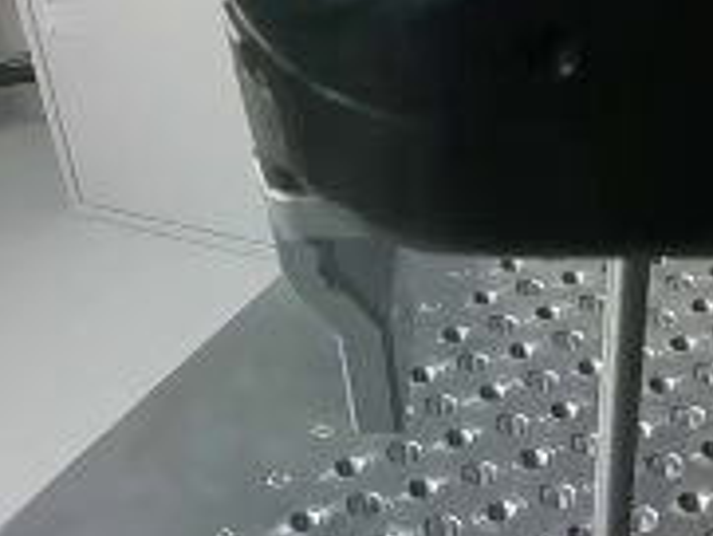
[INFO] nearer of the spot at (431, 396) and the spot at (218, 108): spot at (431, 396)
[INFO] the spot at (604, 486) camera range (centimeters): 23.2
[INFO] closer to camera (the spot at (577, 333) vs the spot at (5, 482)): spot at (577, 333)
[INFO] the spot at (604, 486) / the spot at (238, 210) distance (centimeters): 143.8
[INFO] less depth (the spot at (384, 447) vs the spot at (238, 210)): spot at (384, 447)
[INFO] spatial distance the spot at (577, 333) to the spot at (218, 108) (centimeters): 128.4
